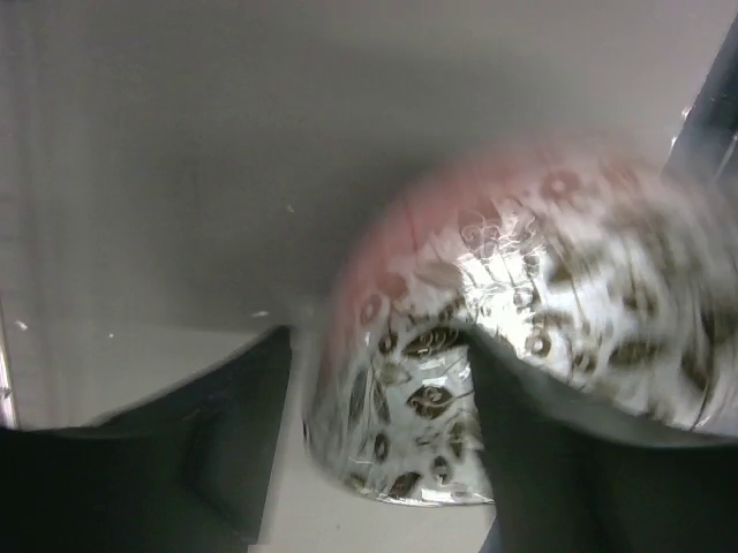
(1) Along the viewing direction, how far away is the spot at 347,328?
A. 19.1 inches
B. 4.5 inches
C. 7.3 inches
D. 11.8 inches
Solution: B.
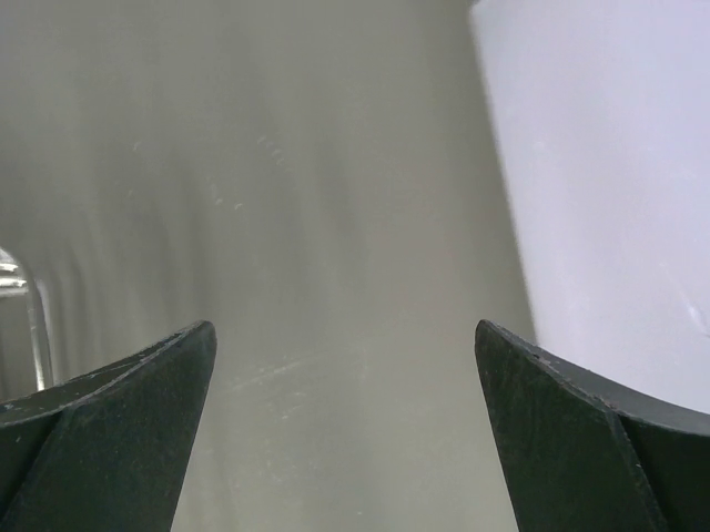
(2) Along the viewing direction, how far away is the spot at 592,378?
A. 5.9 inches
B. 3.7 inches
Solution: B.
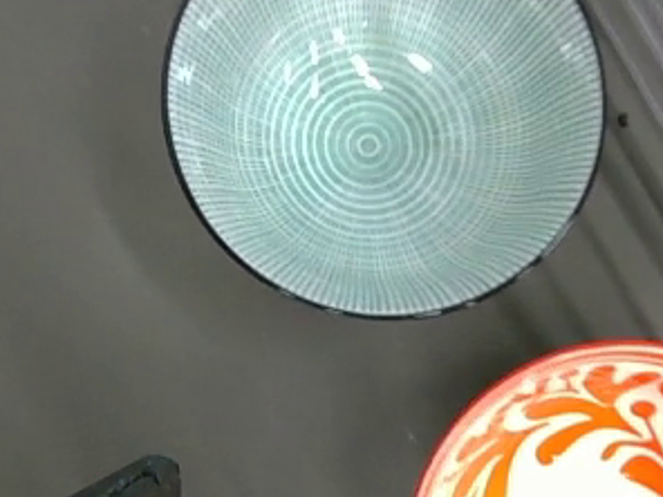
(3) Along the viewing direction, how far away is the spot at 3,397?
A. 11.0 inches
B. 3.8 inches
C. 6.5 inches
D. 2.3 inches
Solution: A.
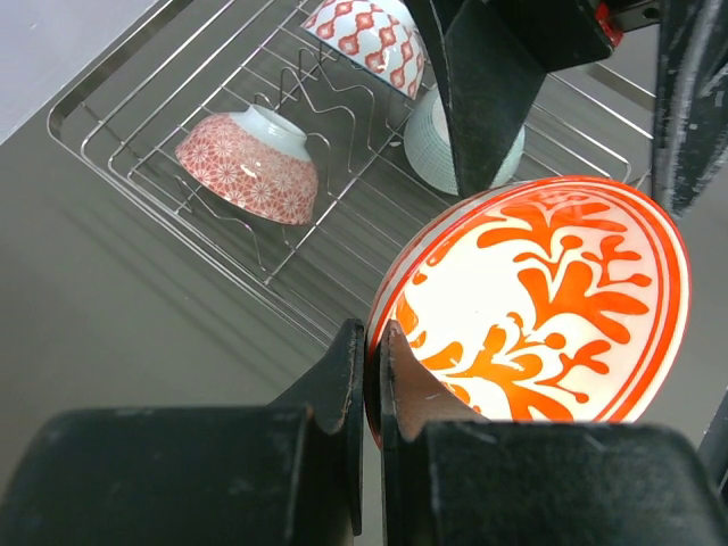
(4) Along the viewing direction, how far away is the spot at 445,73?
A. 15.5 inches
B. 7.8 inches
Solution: B.
